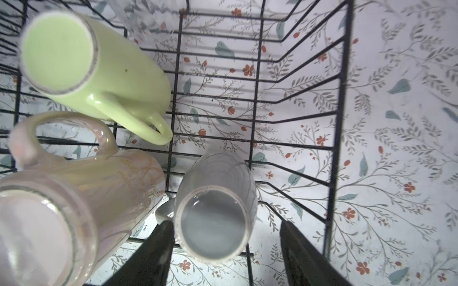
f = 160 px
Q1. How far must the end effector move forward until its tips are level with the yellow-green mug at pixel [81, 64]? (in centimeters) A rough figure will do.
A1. About 6cm, forward only.

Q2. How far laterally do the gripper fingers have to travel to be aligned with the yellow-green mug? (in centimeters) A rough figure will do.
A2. 10cm to the left.

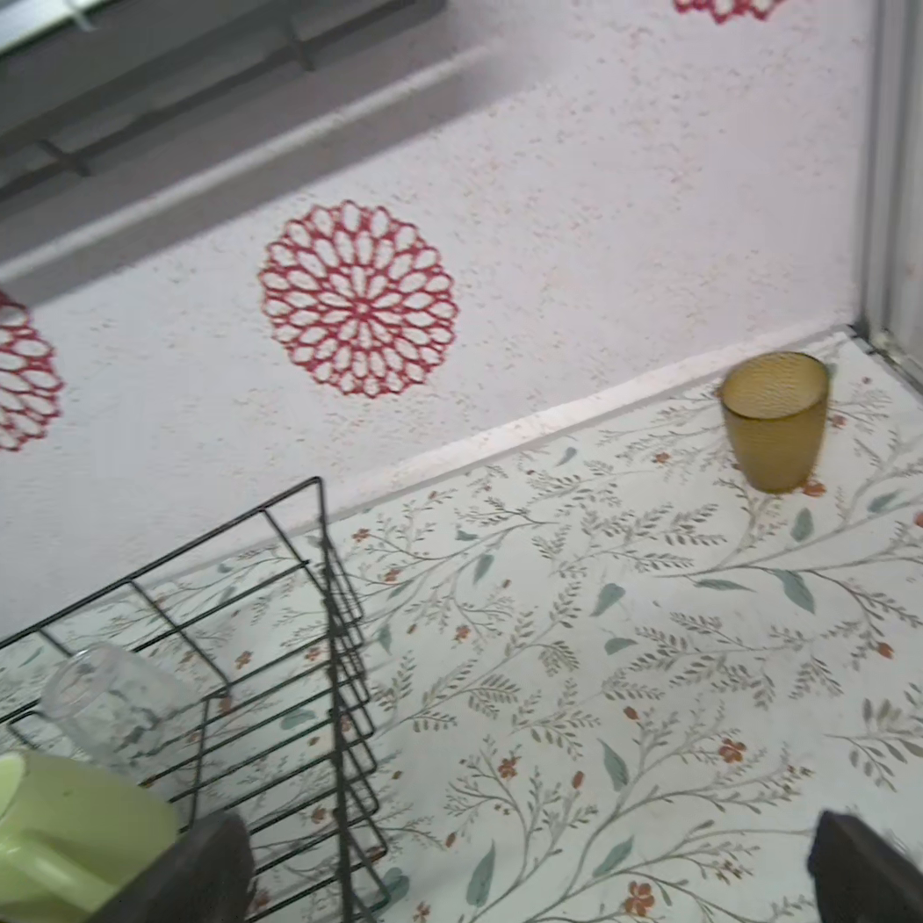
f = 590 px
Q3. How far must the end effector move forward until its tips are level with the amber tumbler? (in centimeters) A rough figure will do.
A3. About 37cm, forward only.

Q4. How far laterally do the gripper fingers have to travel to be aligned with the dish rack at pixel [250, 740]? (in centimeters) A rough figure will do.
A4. 22cm to the left.

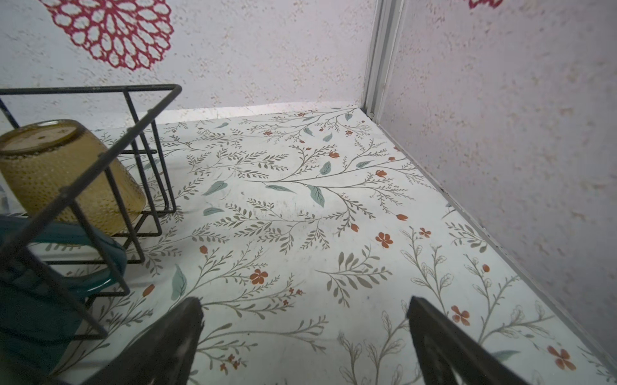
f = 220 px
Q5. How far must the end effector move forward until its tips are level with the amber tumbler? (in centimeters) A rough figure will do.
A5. About 9cm, forward only.

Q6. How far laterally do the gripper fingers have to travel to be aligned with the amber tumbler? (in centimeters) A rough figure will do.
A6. 18cm to the left.

